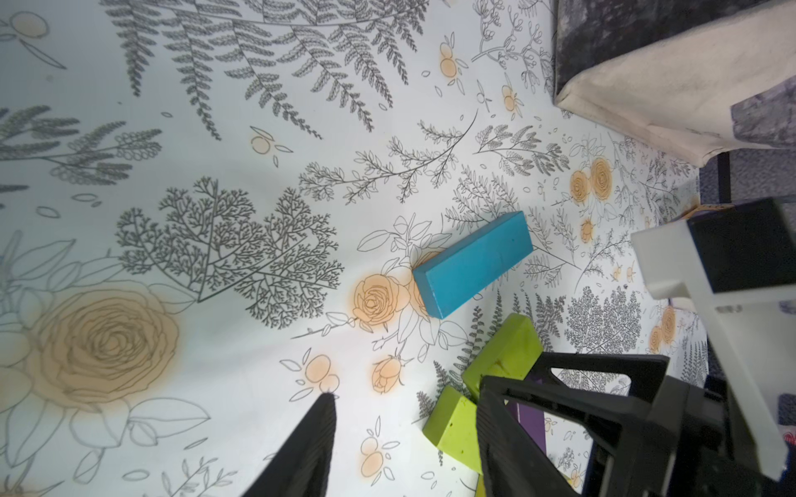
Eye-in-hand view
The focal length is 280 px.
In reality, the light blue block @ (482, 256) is 0.031 metres wide.
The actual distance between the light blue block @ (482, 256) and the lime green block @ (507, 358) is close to 0.066 metres.
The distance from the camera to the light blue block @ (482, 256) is 0.172 metres.
